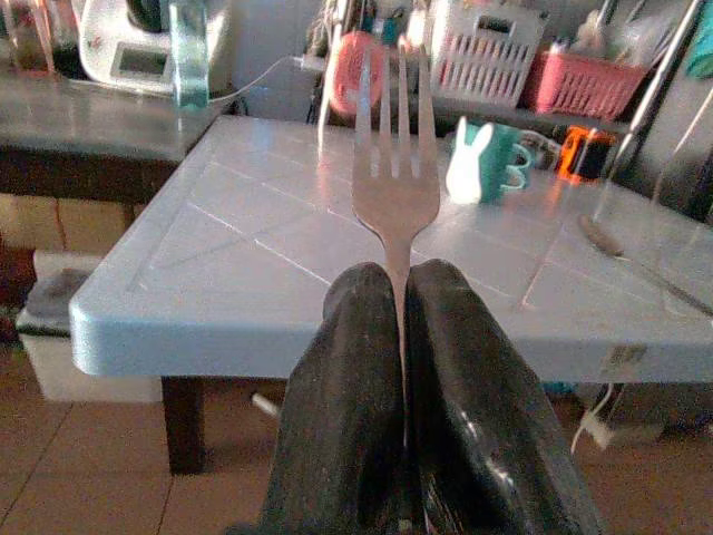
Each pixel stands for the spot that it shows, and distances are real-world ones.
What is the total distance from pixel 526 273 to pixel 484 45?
0.70m

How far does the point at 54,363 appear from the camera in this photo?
105.0cm

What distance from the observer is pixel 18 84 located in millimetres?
915

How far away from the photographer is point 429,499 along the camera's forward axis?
6.7 centimetres

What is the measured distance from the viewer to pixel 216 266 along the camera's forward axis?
13.30 inches

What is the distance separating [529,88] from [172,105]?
788 mm

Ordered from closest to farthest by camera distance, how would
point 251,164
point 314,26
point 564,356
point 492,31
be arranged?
point 564,356, point 251,164, point 492,31, point 314,26

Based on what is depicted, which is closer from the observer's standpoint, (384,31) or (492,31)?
(492,31)

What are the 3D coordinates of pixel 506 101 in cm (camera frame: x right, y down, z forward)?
(32.6, -35.3, 100.3)

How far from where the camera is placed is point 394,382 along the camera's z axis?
0.06 m

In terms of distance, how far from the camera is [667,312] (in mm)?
384

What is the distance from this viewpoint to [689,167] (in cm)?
98.5

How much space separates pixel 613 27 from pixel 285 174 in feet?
3.38

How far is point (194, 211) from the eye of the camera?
434 mm

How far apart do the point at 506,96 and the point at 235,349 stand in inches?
36.19

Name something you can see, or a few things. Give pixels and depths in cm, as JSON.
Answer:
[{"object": "teal mug", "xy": [490, 162], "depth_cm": 54.6}, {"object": "fork", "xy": [396, 204], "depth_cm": 12.0}]

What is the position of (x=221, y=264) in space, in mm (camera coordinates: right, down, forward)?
(-104, 3, 343)

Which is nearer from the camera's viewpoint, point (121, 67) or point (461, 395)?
point (461, 395)
